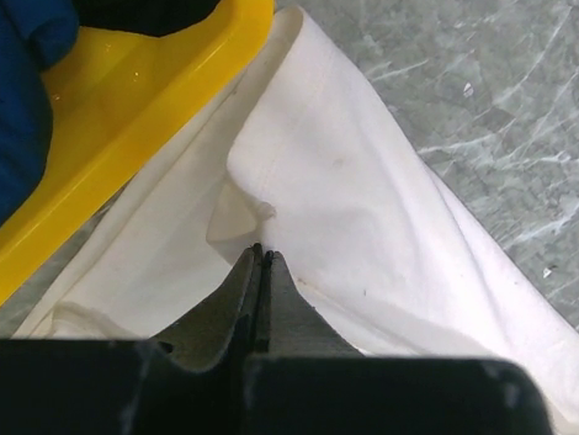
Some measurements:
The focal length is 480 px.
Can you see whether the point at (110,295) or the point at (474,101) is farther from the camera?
The point at (474,101)
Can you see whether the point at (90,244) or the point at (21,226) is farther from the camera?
The point at (90,244)
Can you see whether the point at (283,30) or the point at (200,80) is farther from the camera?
The point at (283,30)
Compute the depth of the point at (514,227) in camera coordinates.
12.6 in
